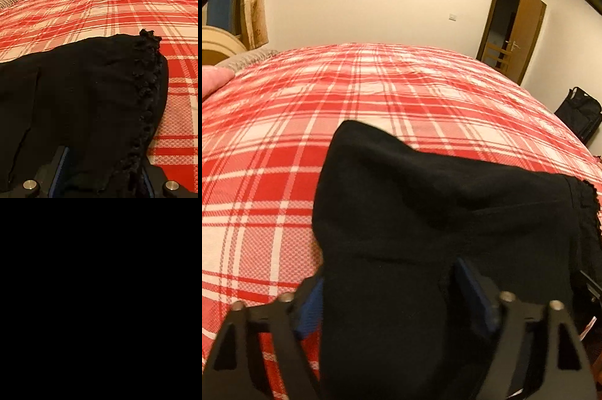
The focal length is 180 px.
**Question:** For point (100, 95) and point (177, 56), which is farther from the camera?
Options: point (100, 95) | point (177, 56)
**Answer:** point (177, 56)

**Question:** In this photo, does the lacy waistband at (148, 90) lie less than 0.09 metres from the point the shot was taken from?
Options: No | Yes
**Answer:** No

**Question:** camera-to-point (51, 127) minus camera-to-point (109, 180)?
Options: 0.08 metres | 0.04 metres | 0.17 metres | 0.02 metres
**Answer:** 0.04 metres

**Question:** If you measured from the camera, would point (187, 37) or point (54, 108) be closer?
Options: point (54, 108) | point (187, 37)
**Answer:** point (54, 108)

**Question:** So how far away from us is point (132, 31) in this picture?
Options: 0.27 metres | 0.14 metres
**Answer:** 0.27 metres

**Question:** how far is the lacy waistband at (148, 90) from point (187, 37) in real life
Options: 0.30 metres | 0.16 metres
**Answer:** 0.16 metres

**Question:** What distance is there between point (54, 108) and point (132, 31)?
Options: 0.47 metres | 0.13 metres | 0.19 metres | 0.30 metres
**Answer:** 0.19 metres

